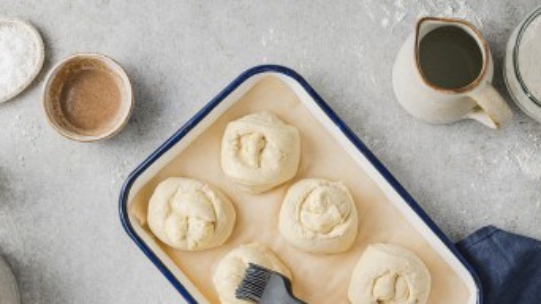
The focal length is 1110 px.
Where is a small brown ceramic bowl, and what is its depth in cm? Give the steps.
Location: (87, 97)
Opposite edges: (43, 94), (133, 102)
Size in the image = sqrt((133 - 43)^2 + (102 - 94)^2) = 90 px
True size: about 9.0 cm
Distance from the camera = focal length * true size / size in the image = 1110 * 9.0 / 90 = 111.0 cm
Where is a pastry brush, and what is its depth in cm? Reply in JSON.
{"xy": [283, 296], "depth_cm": 102.8}
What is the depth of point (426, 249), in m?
1.086
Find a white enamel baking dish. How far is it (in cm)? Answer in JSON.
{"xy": [375, 176], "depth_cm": 107.3}
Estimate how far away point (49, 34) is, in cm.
111.4
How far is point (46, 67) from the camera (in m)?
1.113
